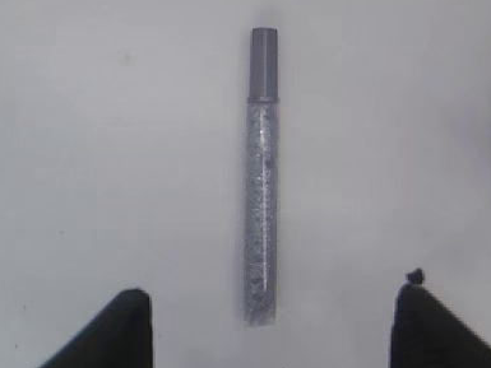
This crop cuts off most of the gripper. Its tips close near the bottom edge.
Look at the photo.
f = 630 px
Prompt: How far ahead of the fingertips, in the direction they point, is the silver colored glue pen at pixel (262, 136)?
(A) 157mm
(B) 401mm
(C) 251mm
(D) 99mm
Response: A

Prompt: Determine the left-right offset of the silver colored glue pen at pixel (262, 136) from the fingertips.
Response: Left 3mm

